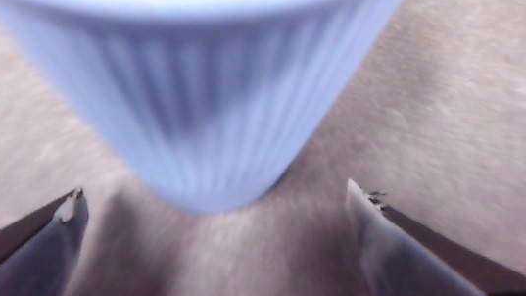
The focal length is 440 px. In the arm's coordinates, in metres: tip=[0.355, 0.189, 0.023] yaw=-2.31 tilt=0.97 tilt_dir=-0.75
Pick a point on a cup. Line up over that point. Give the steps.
Cup: at (194, 77)
Going straight down, the gripper lands at: (219, 200)
Error right in the picture ≈ -0.005 m
Error up in the picture ≈ -0.021 m (measured in the arm's xy plane; from this camera angle, the point appears above the landing spot)
Picture right, in the arm's axes = (cos(yaw), sin(yaw)) = (cos(-2.31), sin(-2.31)) = (-0.674, -0.739)
Picture up, in the arm's axes = (-sin(yaw), cos(yaw)) = (0.739, -0.674)
Move = error right · picture right + error up · picture up = -0.005 · (-0.674, -0.739) + (-0.021) · (0.739, -0.674) = (-0.012, 0.018) m
Goal = tip + move = (0.355, 0.189) + (-0.012, 0.018) = (0.343, 0.207) m
Distance to move = √((-0.012)² + 0.018²) = 0.022 m
Lined up before the move (within 0.02 m)? 0.022 ≥ 0.02, so no
